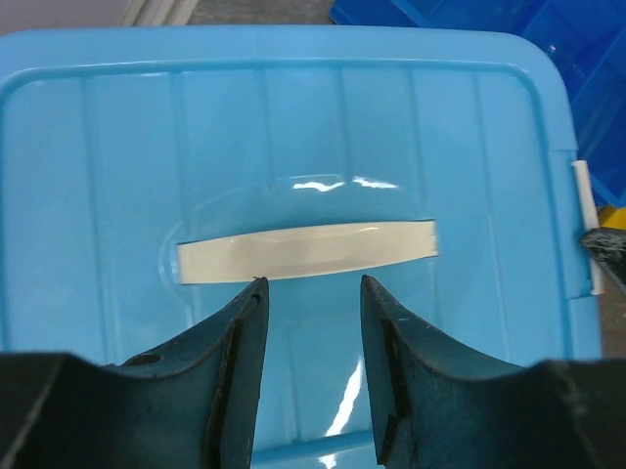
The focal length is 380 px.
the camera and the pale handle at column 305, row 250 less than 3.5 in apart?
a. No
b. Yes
a.
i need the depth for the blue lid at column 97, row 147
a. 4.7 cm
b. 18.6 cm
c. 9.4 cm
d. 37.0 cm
b.
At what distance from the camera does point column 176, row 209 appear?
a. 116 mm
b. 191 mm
b.
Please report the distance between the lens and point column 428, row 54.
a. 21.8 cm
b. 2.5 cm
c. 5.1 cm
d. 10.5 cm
a.
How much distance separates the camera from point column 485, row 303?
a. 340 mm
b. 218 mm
b.
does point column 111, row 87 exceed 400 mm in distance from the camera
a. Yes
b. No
b.
